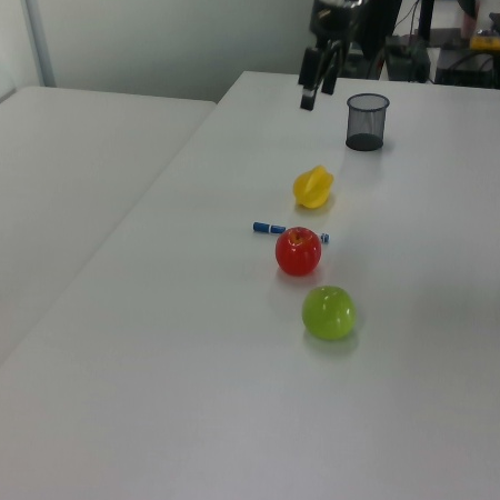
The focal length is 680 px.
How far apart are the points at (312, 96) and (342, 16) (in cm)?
12.8
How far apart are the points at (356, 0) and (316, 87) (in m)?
0.138
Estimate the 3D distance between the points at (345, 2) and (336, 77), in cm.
16.3
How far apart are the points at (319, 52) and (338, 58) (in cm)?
8.6
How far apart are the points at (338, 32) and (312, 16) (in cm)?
5.1
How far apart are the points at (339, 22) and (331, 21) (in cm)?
1.2
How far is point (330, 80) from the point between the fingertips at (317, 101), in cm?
5.0
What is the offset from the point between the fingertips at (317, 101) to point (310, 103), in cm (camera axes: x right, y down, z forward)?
-1.8, 1.4, -4.6
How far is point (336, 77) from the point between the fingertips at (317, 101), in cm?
5.6
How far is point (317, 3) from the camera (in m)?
1.035
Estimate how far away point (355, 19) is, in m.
1.028
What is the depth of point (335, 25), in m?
1.026
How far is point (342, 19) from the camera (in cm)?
102.1
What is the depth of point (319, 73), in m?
1.066
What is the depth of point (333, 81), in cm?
115.1
